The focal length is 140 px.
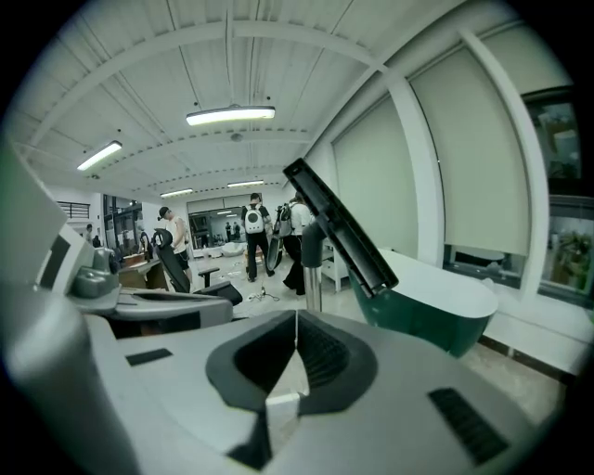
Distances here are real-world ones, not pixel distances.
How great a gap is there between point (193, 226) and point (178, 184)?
5.011 feet

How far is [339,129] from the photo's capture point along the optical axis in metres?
2.025

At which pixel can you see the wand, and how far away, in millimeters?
(313,279), 248 millimeters

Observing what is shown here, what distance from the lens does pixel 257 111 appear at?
140.2cm

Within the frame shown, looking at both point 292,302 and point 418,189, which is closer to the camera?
point 418,189

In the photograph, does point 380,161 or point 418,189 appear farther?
point 380,161

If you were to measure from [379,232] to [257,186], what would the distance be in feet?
13.846

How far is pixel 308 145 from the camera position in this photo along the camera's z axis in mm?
2753

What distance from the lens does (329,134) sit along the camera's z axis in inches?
88.25

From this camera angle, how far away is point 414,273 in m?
1.043

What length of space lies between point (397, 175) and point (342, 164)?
1160 millimetres

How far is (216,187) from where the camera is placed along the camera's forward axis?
4.298m

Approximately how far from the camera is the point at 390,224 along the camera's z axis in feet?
5.238

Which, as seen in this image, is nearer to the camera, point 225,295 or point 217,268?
point 225,295

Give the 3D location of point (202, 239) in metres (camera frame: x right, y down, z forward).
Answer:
(-3.369, 0.032, 4.426)

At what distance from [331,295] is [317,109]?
2.920m

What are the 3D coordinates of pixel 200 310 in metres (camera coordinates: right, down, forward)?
(-0.080, 0.058, 0.094)

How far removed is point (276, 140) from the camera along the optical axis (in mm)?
2404
